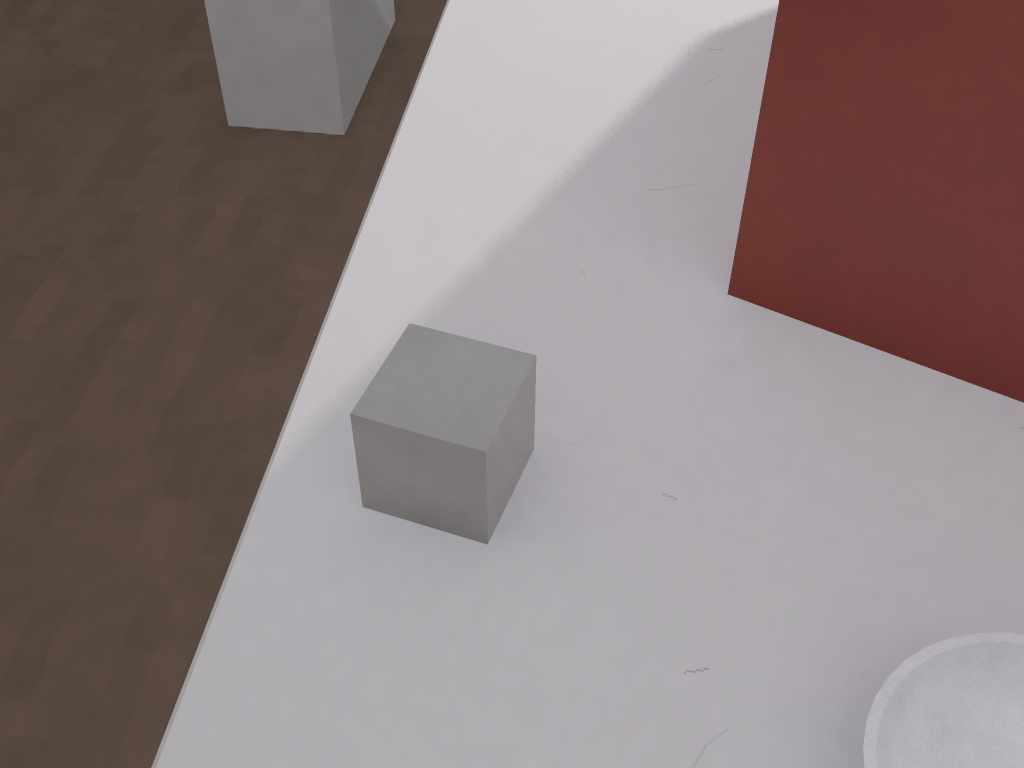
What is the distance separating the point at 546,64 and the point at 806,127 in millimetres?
212

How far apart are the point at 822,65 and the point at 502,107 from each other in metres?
0.201

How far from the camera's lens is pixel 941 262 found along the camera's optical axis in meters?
0.382

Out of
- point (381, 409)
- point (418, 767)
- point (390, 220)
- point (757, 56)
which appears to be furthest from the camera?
point (757, 56)

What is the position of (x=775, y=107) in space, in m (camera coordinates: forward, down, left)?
(0.379, -0.091, -0.086)

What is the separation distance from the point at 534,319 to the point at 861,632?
0.536 feet

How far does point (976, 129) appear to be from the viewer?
0.348m

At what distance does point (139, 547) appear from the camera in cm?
135.5

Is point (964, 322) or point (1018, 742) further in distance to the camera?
point (964, 322)

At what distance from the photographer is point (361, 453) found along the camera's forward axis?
34.6 cm

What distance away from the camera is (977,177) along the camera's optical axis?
35.7 centimetres

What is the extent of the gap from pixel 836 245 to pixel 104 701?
1.046 metres

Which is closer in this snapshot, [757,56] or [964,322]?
[964,322]

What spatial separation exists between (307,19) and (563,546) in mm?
1640

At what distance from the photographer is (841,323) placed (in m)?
0.419

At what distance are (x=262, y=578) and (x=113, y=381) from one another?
1.293 metres

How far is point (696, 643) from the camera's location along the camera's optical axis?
330 mm

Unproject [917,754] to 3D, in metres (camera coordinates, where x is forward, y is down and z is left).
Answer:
(0.299, 0.096, -0.105)

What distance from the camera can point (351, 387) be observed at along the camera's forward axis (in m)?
0.402

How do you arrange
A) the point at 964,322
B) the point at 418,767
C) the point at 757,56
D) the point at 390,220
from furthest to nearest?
the point at 757,56 > the point at 390,220 > the point at 964,322 > the point at 418,767

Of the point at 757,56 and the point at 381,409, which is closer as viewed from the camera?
the point at 381,409

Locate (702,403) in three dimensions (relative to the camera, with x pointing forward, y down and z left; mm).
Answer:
(398, 7, -65)

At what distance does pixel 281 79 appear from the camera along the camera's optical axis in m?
1.915
